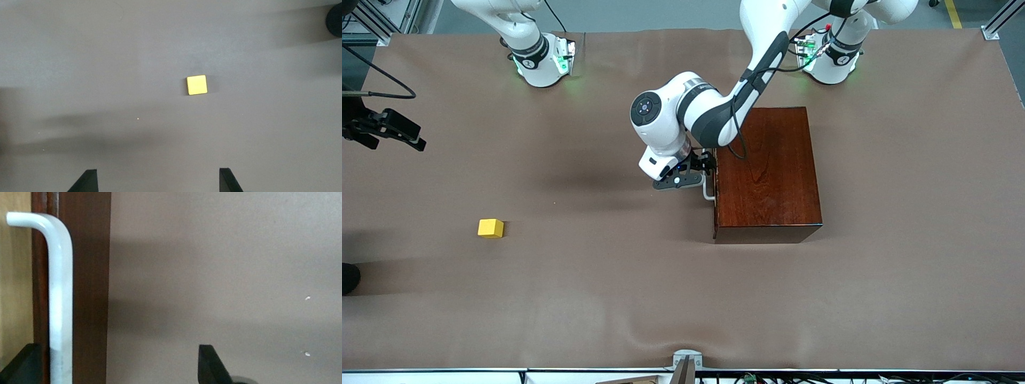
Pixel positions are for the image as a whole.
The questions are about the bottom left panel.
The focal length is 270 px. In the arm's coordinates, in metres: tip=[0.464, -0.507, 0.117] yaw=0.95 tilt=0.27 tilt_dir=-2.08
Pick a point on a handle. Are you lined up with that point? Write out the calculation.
Handle: pixel (59, 309)
Spot straight below the gripper: (158, 301)
Error right in the image ≈ -0.021 m
Error up in the image ≈ 0.039 m (as if seen from straight overhead; perspective puts the point's pixel below the landing spot)
Image right, in the arm's axes = (cos(yaw), sin(yaw)) = (cos(0.95), sin(0.95)) = (0.582, 0.813)
Image up, in the arm's axes = (-sin(yaw), cos(yaw)) = (-0.813, 0.582)
Move = error right * image right + error up * image up = -0.021 * (0.582, 0.813) + 0.039 * (-0.813, 0.582) = (-0.044, 0.006) m
Target = tip + move = (0.464, -0.507) + (-0.044, 0.006) = (0.420, -0.501) m
Length of the move = sqrt((-0.044)^2 + 0.006^2) = 0.044 m
Lined up (within 0.02 m)? 0.044 >= 0.02, so no
